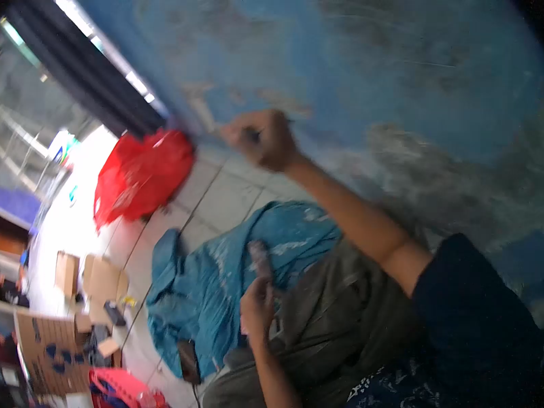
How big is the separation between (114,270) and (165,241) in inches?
14.75

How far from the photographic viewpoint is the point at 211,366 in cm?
48.3

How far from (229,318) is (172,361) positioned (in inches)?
12.60

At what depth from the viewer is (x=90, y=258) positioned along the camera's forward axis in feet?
2.565

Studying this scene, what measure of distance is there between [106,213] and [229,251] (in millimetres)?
690

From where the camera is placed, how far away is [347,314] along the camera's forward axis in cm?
33.8

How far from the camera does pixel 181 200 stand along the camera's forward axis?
76.7 cm

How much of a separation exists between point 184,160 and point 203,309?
1.839ft

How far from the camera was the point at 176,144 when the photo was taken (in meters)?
0.770

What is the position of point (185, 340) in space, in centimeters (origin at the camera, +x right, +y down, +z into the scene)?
(-27.2, 43.7, 52.3)

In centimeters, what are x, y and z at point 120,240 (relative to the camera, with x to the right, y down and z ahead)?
(-70.4, 16.9, 78.3)

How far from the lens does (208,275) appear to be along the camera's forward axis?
584mm

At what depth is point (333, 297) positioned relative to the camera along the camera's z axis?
1.180 ft

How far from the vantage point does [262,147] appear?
226 mm

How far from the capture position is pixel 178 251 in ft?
2.143

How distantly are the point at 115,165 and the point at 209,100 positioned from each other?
0.637 meters

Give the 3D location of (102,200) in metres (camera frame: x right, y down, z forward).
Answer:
(-0.838, -0.019, 0.792)

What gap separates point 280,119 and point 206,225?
1.750ft
